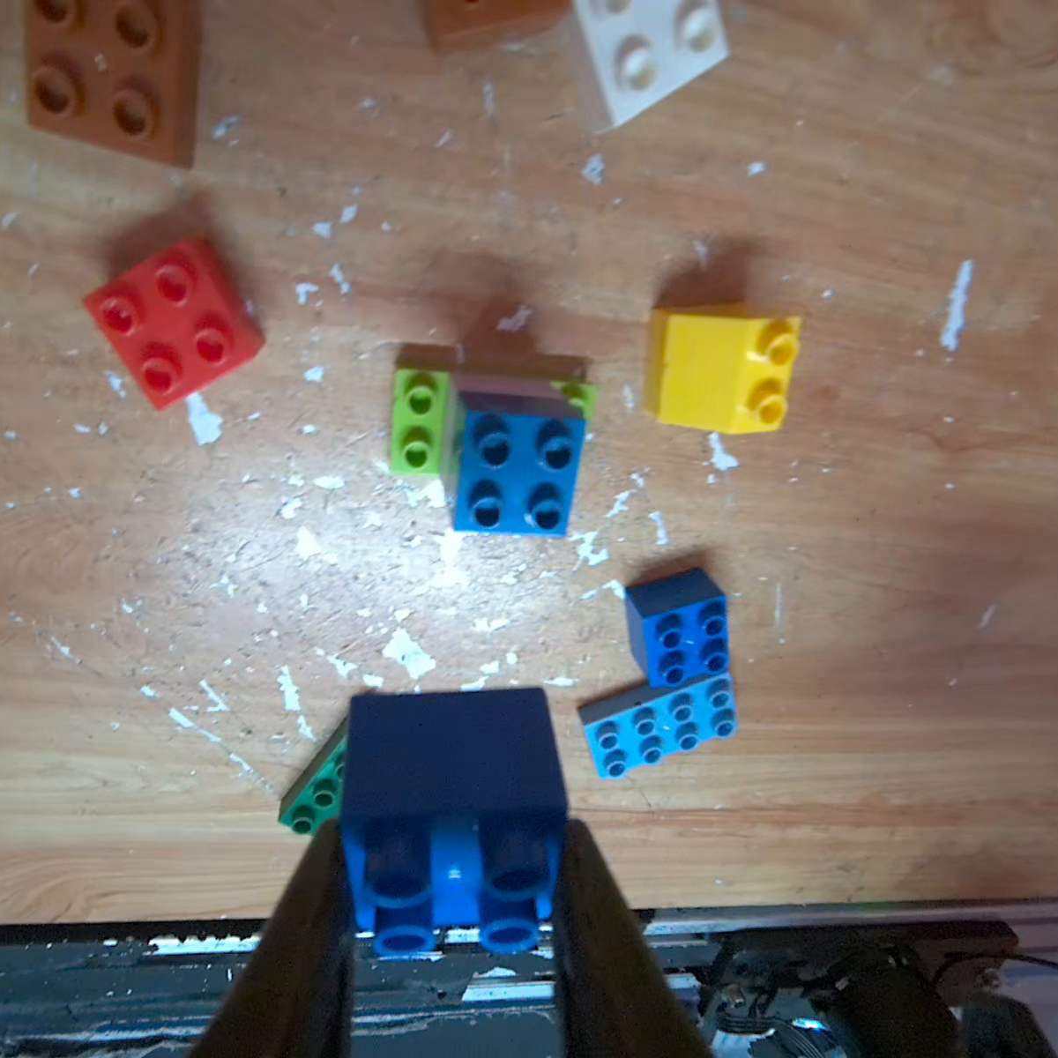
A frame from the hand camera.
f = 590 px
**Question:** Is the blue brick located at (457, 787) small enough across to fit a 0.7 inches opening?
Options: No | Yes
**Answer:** No

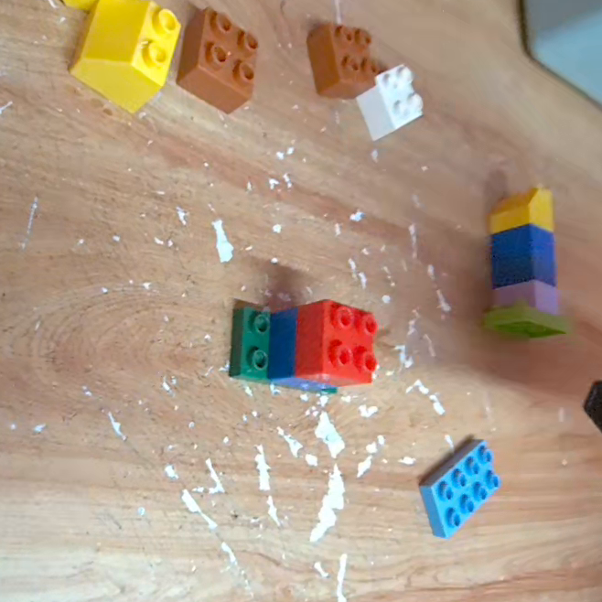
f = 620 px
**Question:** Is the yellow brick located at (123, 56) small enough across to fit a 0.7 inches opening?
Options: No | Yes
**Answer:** No

